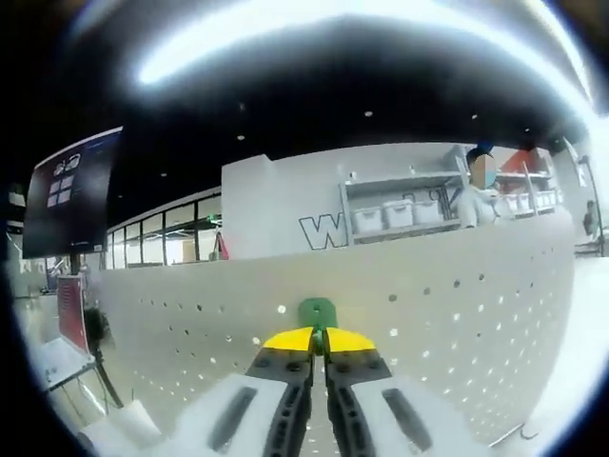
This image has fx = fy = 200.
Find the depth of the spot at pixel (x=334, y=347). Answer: It's about 8.8 centimeters away.
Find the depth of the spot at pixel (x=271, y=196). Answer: It's about 270.5 centimeters away.
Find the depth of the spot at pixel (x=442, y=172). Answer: It's about 201.5 centimeters away.
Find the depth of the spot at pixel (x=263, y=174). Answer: It's about 272.5 centimeters away.
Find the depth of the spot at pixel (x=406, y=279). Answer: It's about 12.2 centimeters away.
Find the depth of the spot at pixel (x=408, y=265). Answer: It's about 12.3 centimeters away.
